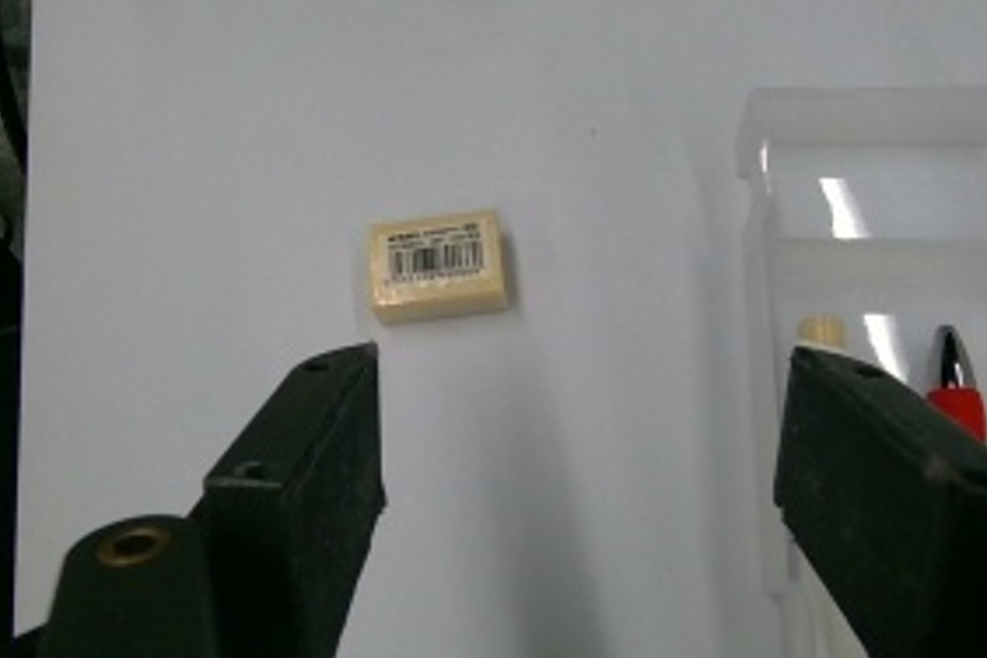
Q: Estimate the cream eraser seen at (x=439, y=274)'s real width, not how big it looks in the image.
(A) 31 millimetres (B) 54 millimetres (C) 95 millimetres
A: (A)
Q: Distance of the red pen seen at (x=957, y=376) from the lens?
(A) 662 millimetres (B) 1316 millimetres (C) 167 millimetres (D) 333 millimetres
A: (C)
